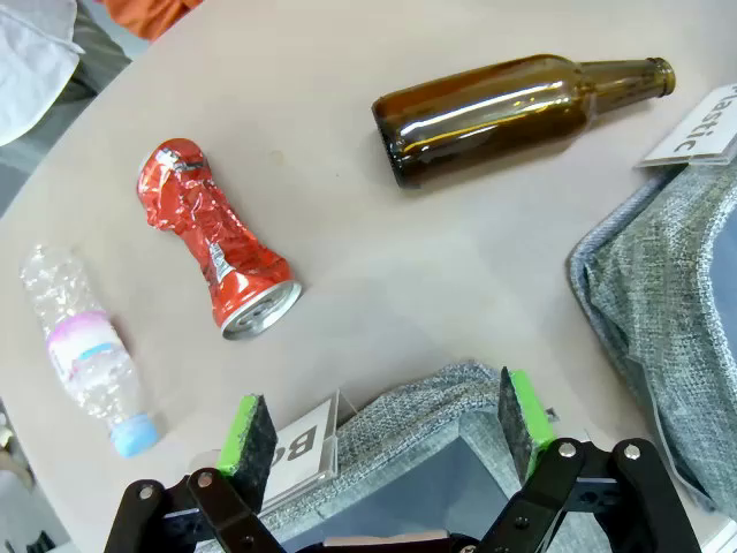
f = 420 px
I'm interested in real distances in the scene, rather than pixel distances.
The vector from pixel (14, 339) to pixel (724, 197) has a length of 52.4 cm.
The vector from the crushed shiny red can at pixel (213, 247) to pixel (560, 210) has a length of 20.6 cm.
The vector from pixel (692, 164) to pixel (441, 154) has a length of 15.0 cm.
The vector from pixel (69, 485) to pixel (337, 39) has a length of 43.6 cm.
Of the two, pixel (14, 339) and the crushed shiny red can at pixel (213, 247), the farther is pixel (14, 339).
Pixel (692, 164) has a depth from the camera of 18.1 cm.
